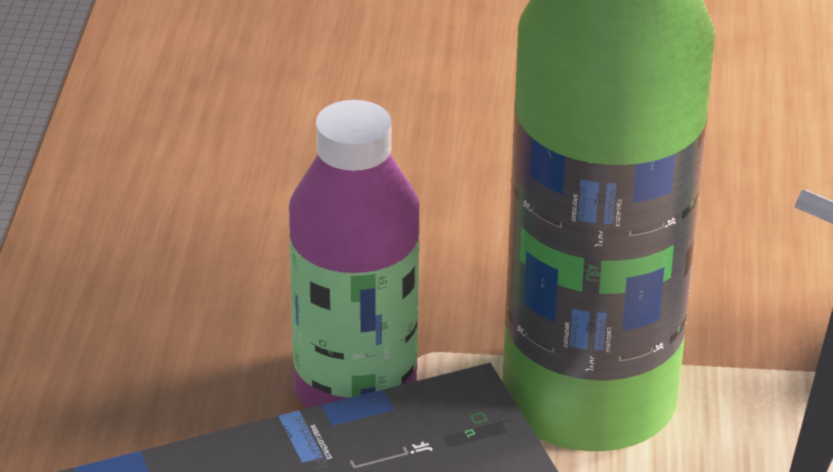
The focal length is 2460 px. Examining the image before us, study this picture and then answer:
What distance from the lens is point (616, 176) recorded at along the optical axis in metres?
0.942

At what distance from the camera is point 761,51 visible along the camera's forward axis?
1269 millimetres

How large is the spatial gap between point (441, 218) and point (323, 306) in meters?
0.162

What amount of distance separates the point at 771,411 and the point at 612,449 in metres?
0.074

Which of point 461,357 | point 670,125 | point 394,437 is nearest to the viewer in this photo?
point 670,125

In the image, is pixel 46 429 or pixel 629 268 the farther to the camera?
pixel 46 429

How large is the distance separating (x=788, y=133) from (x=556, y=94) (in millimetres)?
313

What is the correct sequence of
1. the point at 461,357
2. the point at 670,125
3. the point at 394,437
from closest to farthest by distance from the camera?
the point at 670,125
the point at 394,437
the point at 461,357

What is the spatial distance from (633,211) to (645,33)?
7.8 centimetres

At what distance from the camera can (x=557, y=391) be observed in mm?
1016

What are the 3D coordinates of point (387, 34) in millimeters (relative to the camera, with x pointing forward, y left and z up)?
(1278, 15, 104)

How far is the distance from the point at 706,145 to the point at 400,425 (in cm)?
27.5

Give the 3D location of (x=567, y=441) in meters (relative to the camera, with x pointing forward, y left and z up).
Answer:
(1.031, -0.063, -0.086)

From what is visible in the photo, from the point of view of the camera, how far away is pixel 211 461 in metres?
0.991

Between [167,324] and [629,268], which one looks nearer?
[629,268]

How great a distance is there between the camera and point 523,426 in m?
1.010

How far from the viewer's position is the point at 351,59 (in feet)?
4.133

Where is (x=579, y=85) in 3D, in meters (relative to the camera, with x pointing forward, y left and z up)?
(0.920, -0.061, 0.056)

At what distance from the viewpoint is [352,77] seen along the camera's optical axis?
1247 mm

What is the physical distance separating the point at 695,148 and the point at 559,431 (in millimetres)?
145

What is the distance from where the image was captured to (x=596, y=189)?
947 millimetres

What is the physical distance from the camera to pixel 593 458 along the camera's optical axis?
1.029 meters

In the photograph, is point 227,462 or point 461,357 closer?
point 227,462
